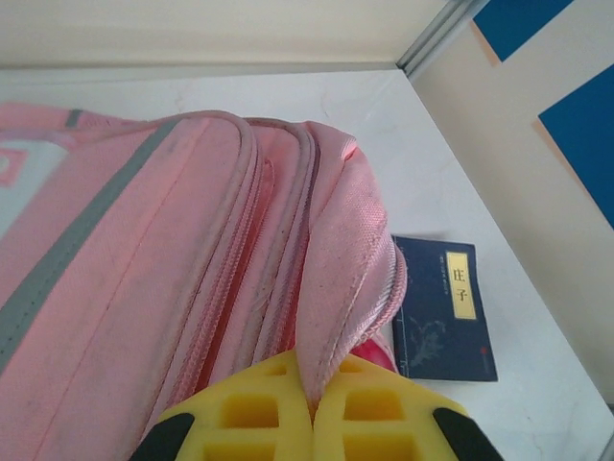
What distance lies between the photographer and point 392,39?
0.681 meters

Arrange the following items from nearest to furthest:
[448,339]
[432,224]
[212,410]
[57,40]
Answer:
1. [212,410]
2. [57,40]
3. [448,339]
4. [432,224]

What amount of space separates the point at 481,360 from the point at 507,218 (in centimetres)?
33.4

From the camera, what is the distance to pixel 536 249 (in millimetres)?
674

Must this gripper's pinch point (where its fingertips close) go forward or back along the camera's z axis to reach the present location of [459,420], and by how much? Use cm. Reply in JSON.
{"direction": "back", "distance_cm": 3.3}

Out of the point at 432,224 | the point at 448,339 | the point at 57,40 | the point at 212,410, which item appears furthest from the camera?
the point at 432,224

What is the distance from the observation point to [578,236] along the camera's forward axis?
617 mm

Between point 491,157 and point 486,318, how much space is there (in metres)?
0.311

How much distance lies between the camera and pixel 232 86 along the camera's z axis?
0.511 m

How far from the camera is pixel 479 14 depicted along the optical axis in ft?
2.132

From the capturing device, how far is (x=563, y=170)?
0.610m

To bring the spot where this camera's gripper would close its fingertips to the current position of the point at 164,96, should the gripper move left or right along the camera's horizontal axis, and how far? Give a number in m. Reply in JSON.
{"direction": "left", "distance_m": 0.175}

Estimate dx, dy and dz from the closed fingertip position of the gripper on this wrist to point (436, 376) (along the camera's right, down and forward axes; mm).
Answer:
(152, 140, 355)

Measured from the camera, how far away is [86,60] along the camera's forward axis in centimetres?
42.8

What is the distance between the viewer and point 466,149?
72.8cm

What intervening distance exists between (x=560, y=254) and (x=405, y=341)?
1.251ft

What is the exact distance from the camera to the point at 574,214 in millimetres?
614

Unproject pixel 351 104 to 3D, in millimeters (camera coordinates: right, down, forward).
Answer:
(72, -204, 612)

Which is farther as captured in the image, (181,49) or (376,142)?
(376,142)

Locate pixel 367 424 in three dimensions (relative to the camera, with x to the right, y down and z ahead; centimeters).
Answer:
(1.0, 3.1, 6.0)

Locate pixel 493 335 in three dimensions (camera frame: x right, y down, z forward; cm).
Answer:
(27.0, 15.3, 54.4)

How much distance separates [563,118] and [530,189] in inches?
4.93

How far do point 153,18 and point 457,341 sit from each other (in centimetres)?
52.8

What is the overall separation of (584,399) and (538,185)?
13.61 inches

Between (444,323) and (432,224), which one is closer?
(444,323)

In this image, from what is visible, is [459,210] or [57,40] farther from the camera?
[459,210]

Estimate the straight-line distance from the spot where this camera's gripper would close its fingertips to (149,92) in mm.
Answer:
448
